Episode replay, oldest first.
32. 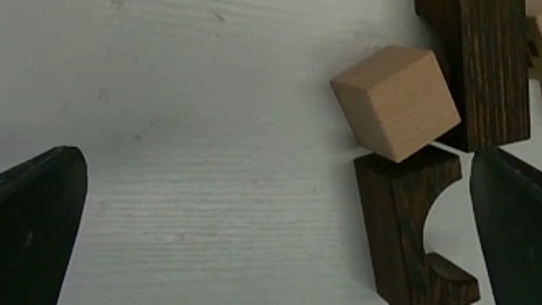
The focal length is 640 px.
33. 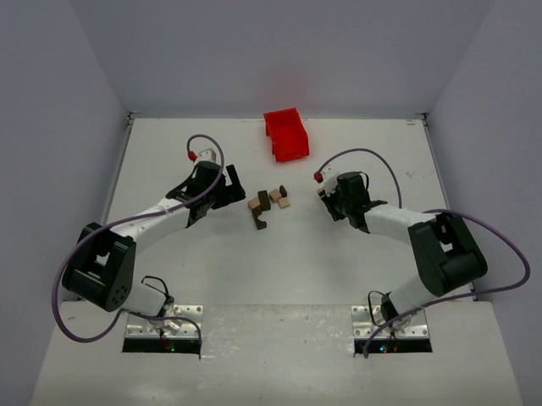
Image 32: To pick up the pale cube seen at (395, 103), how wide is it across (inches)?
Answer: 1.6 inches
